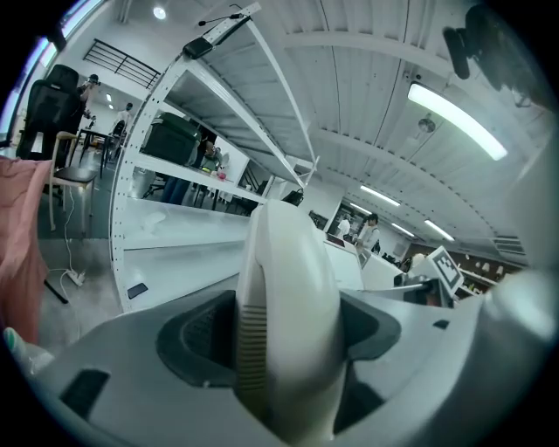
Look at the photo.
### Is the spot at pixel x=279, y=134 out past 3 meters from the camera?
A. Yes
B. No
B.

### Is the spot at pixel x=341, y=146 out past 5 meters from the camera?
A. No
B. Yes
A.

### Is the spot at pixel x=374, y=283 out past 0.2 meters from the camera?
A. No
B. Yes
B.

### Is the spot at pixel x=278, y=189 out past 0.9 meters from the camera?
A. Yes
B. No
A.

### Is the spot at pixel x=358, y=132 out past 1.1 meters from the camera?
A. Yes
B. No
A.

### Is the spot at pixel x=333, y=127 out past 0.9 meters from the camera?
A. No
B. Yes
B.

